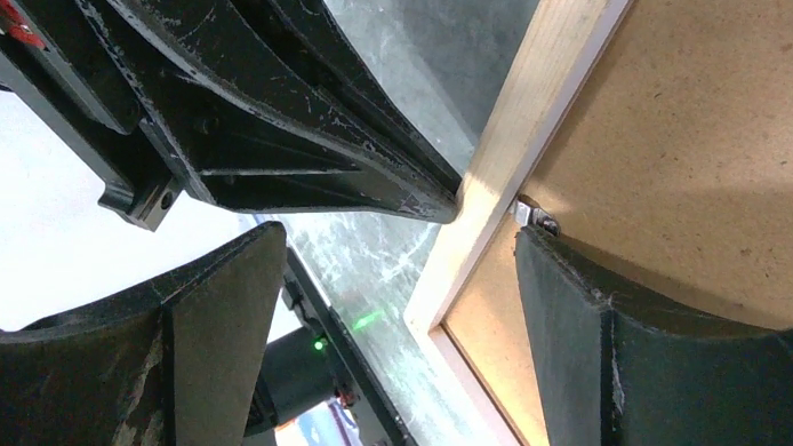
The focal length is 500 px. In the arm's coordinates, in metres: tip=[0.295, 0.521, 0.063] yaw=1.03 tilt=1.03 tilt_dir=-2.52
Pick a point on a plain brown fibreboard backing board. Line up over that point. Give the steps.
Plain brown fibreboard backing board: pixel (715, 168)
Where the gripper would land: (442, 215)
Gap right in the picture ~ 0.064 m
Gap up in the picture ~ 0.042 m
Picture right, in the arm's axes = (cos(yaw), sin(yaw)) = (cos(1.03), sin(1.03)) = (0.515, 0.857)
Picture up, in the arm's axes = (-sin(yaw), cos(yaw)) = (-0.857, 0.515)
Move = gap right * picture right + gap up * picture up = 0.064 * (0.515, 0.857) + 0.042 * (-0.857, 0.515) = (-0.003, 0.076) m
Target = tip + move = (0.295, 0.521) + (-0.003, 0.076) = (0.292, 0.597) m
Length of the move = sqrt((-0.003)**2 + 0.076**2) = 0.076 m
Already lined up (within 0.02 m)? 0.076 >= 0.02, so no
